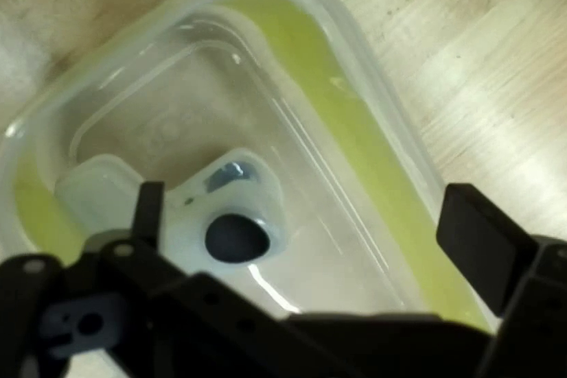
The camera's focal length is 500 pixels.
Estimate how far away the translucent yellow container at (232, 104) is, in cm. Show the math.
Real size ≈ 18.0 cm
Edge pixels: (8, 128), (425, 151)
Size in pixels = √((425 - 8)² + (151 - 128)²) = 418 px
Distance = focal length × real size / size in pixels = 500 × 18.0 / 418 = 21.5 cm
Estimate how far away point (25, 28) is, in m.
0.181
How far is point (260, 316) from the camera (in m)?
0.087
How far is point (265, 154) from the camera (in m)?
0.216
